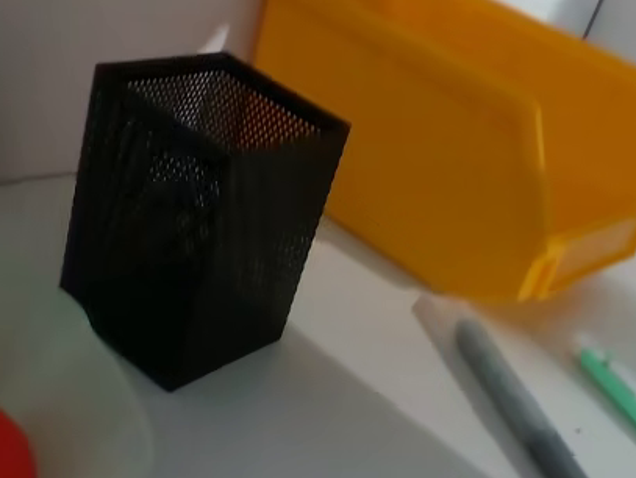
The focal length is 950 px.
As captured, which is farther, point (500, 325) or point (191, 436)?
point (500, 325)

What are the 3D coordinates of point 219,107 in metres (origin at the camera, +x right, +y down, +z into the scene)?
(-0.043, -0.057, 0.417)

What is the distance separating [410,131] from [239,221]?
199 millimetres

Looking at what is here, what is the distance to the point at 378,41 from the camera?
525 millimetres

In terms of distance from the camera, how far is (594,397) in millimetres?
504

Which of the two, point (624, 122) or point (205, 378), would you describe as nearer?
point (205, 378)

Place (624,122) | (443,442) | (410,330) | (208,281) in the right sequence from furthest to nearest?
(624,122) → (410,330) → (443,442) → (208,281)

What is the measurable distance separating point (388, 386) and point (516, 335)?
0.122m

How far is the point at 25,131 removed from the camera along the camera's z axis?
0.473 meters

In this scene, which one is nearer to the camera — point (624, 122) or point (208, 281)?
point (208, 281)

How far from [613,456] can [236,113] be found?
0.790 ft

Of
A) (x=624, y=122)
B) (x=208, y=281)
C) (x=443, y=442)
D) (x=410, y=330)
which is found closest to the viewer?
(x=208, y=281)

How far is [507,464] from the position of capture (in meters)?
0.420

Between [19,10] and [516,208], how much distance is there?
26.1 centimetres

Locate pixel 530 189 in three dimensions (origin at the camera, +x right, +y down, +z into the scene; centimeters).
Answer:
(11.0, -2.5, 49.5)

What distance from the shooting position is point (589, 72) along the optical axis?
61.2 cm

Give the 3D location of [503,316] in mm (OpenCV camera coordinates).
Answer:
(108, 45, 553)

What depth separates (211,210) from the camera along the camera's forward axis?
34.5 cm

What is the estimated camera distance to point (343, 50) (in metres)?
0.543

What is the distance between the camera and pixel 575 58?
2.023ft

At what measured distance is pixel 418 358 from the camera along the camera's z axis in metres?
0.480

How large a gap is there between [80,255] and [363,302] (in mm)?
176

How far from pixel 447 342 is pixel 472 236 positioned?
61 millimetres
